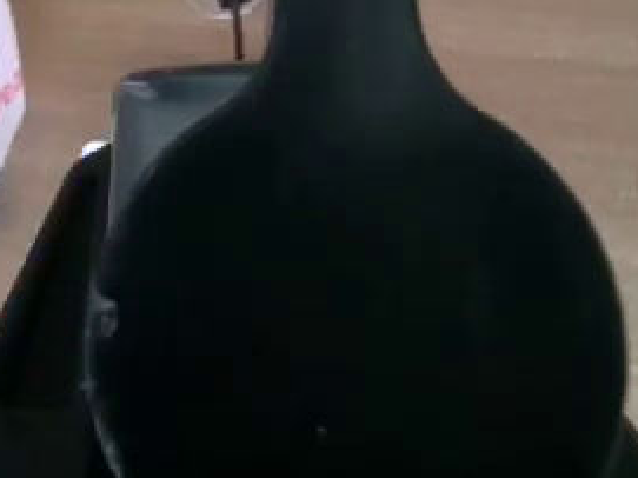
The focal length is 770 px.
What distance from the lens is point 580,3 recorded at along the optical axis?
1.433 feet

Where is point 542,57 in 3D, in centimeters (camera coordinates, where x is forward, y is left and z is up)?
(42.7, -11.4, 9.6)

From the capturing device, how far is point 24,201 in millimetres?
419

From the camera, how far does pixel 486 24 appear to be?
437 millimetres

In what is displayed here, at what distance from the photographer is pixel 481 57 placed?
0.431 meters

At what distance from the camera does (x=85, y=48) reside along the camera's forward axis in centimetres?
45.7

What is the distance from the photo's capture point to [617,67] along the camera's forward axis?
42.2 centimetres

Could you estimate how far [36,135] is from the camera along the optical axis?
435 millimetres

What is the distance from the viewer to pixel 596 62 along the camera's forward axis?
423 mm

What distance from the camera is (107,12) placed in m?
0.466
